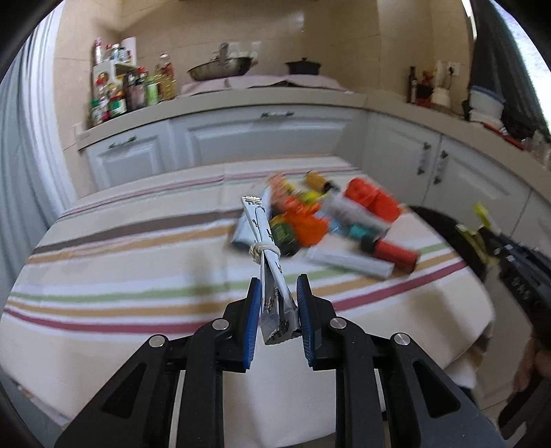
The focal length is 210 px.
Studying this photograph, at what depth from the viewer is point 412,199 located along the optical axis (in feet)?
2.180

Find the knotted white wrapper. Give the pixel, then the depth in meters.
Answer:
[267,262], 0.125 meters

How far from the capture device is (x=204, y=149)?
2.353 ft

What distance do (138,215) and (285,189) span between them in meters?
0.254

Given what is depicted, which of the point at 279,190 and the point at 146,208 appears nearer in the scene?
the point at 279,190

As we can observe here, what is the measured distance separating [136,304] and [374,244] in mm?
261

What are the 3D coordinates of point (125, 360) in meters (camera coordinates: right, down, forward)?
(-0.133, 0.112, 0.120)

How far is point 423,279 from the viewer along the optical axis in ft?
0.631

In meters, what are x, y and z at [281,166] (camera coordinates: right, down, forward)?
(0.005, -0.143, 0.452)

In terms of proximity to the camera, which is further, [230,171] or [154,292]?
[230,171]

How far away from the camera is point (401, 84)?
0.749 m

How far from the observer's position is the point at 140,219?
296mm

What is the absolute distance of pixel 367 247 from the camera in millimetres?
220

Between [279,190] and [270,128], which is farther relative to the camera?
[270,128]

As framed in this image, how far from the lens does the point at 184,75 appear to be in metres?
0.783

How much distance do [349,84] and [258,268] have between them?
1239 millimetres

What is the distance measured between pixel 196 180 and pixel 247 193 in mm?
135

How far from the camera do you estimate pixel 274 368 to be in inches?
5.22

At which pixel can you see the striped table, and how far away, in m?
[121,276], 0.197 m
